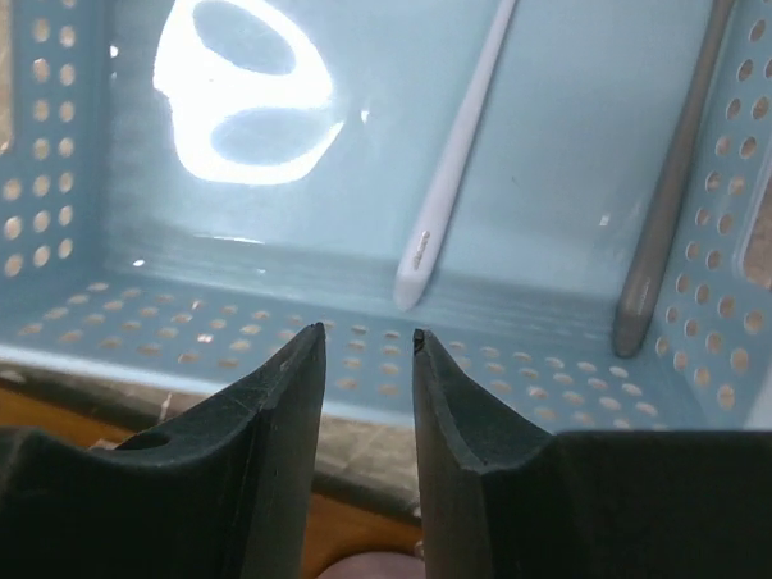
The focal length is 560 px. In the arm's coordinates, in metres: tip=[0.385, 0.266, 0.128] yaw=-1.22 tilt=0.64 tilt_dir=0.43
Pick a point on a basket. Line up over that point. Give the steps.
Basket: at (155, 304)
Where the gripper would land: (390, 253)
Offset right in the image ≈ -0.100 m
Offset up in the image ≈ -0.018 m
Image right, in the arm's axes = (cos(yaw), sin(yaw)) = (cos(-1.22), sin(-1.22)) = (0.344, -0.939)
Image up, in the arm's axes = (-sin(yaw), cos(yaw)) = (0.939, 0.344)
Move = offset right * image right + offset up * image up = -0.100 * (0.344, -0.939) + (-0.018) * (0.939, 0.344) = (-0.051, 0.088) m
Target = tip + move = (0.385, 0.266) + (-0.051, 0.088) = (0.334, 0.354) m
Length of the move = sqrt((-0.051)^2 + 0.088^2) = 0.102 m
Lined up before moving (within 0.02 m)? 0.102 >= 0.02, so no
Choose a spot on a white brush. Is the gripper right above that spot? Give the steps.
White brush: at (462, 144)
Where the gripper would land: (390, 253)
Offset right in the image ≈ 0.032 m
Offset up in the image ≈ 0.050 m
Image right, in the arm's axes = (cos(yaw), sin(yaw)) = (cos(-1.22), sin(-1.22)) = (0.344, -0.939)
Image up, in the arm's axes = (-sin(yaw), cos(yaw)) = (0.939, 0.344)
Move = offset right * image right + offset up * image up = 0.032 * (0.344, -0.939) + 0.050 * (0.939, 0.344) = (0.058, -0.013) m
Target = tip + move = (0.385, 0.266) + (0.058, -0.013) = (0.443, 0.253) m
Length of the move = sqrt(0.058^2 + (-0.013)^2) = 0.059 m
Lined up (within 0.02 m)? 0.059 >= 0.02, so no
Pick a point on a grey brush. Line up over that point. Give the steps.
Grey brush: at (680, 156)
Where the gripper would land: (390, 253)
Offset right in the image ≈ 0.128 m
Offset up in the image ≈ 0.044 m
Image right, in the arm's axes = (cos(yaw), sin(yaw)) = (cos(-1.22), sin(-1.22)) = (0.344, -0.939)
Image up, in the arm's axes = (-sin(yaw), cos(yaw)) = (0.939, 0.344)
Move = offset right * image right + offset up * image up = 0.128 * (0.344, -0.939) + 0.044 * (0.939, 0.344) = (0.085, -0.105) m
Target = tip + move = (0.385, 0.266) + (0.085, -0.105) = (0.470, 0.161) m
Length of the move = sqrt(0.085^2 + (-0.105)^2) = 0.135 m
Lined up before moving (within 0.02 m)? 0.135 >= 0.02, so no
